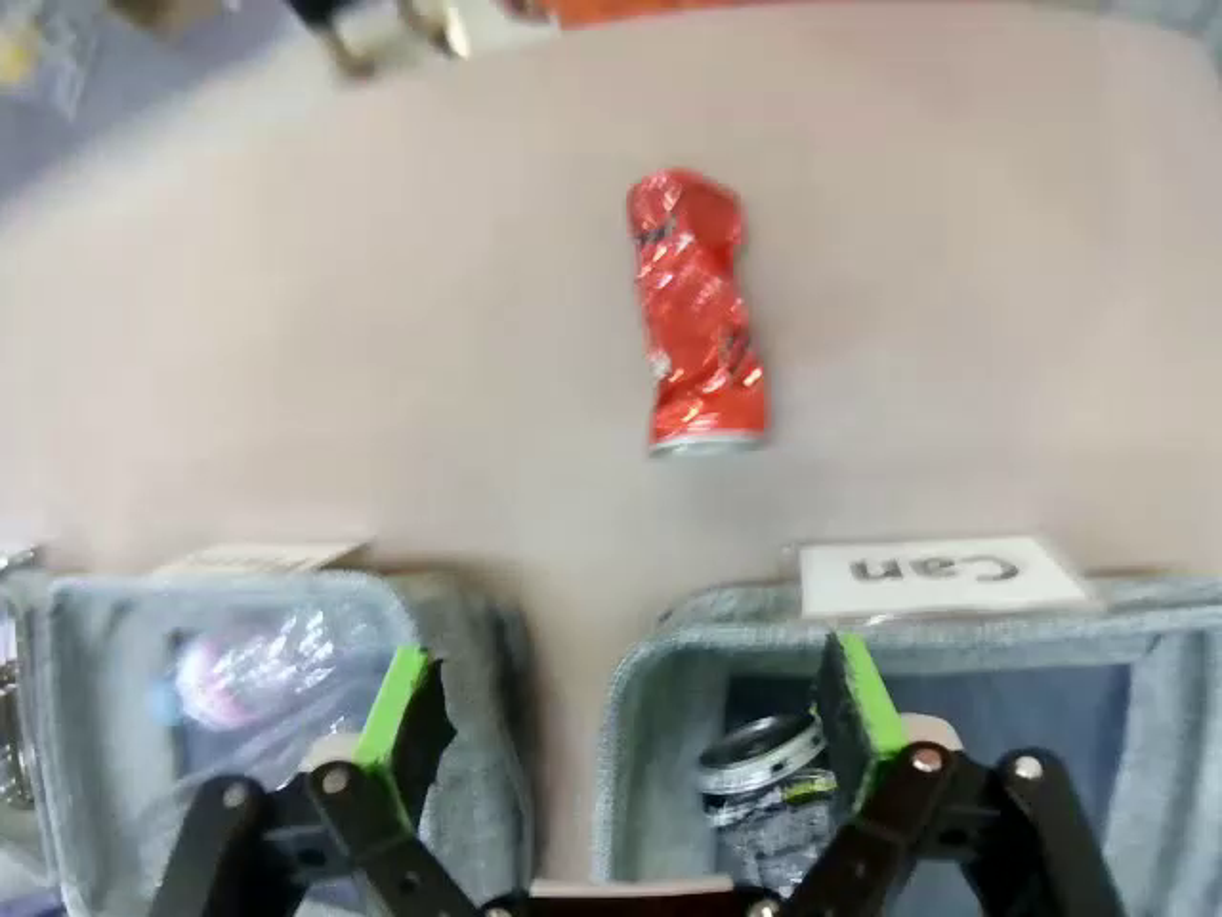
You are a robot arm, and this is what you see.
- With the gripper opened to 71mm, will the red can @ (697,316) fit between the fingers?
= Yes
- What distance separates the red can @ (697,316) from the camera? Report lengths in mm. Leave out the unit.
= 282
